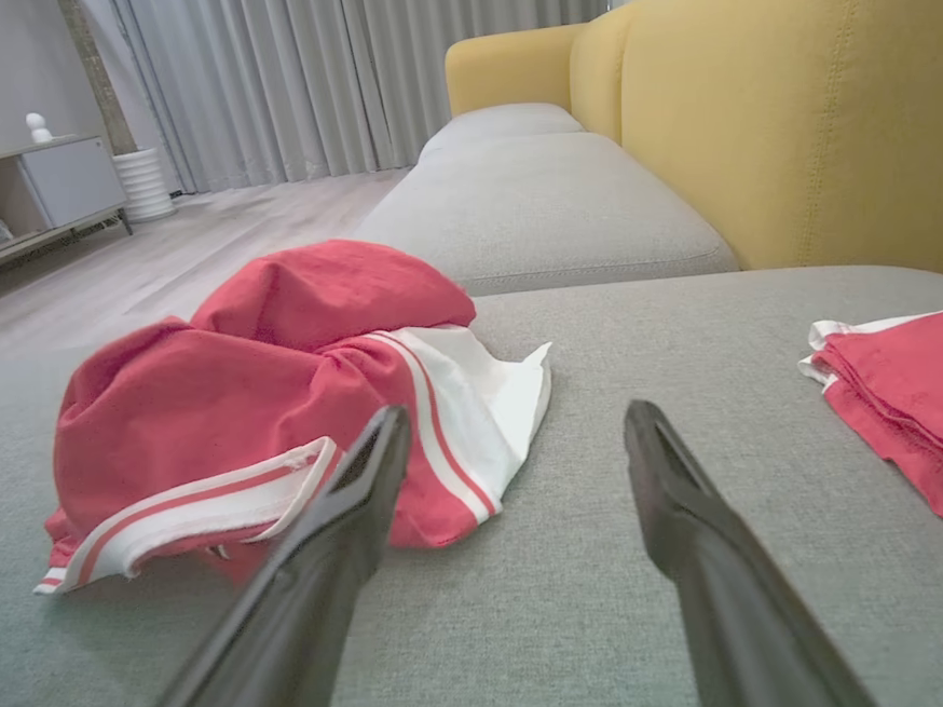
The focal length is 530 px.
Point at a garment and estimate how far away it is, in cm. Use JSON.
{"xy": [219, 408], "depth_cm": 19.8}
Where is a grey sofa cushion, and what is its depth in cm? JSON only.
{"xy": [540, 212], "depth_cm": 73.7}
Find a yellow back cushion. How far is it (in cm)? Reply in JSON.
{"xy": [866, 82], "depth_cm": 49.3}
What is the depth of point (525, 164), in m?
1.042
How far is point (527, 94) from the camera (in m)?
2.587
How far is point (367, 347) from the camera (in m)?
0.234
